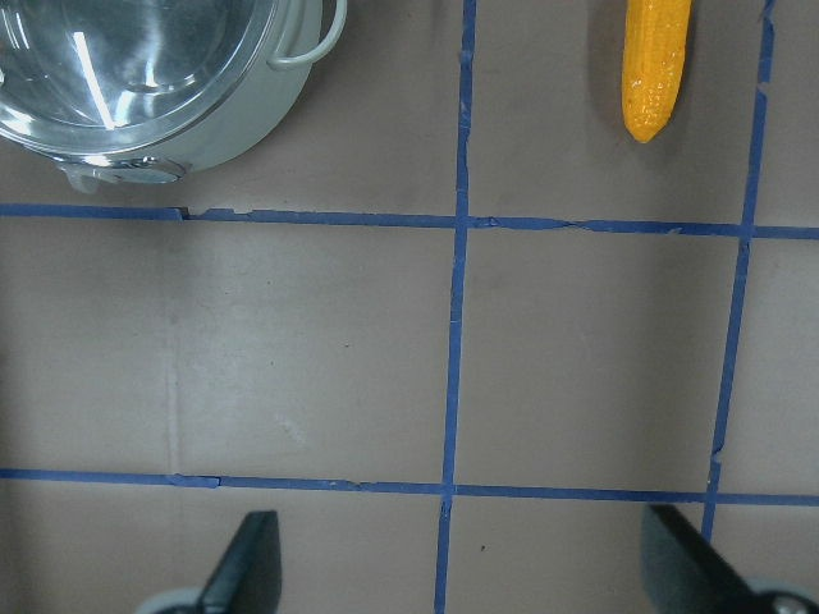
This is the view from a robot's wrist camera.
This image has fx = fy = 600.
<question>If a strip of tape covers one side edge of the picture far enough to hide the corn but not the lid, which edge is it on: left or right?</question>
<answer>right</answer>
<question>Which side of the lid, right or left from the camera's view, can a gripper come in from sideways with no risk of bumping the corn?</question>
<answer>left</answer>
